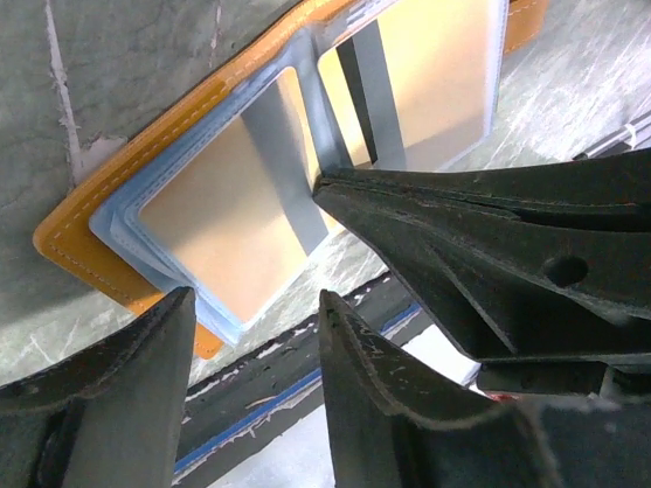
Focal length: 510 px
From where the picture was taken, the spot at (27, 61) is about 0.088 metres away.
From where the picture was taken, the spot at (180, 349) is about 0.117 metres away.
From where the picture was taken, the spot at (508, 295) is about 0.156 metres away.
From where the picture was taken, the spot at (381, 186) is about 0.158 metres away.
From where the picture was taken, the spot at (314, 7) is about 0.122 metres away.
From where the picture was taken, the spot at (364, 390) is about 0.078 metres away.
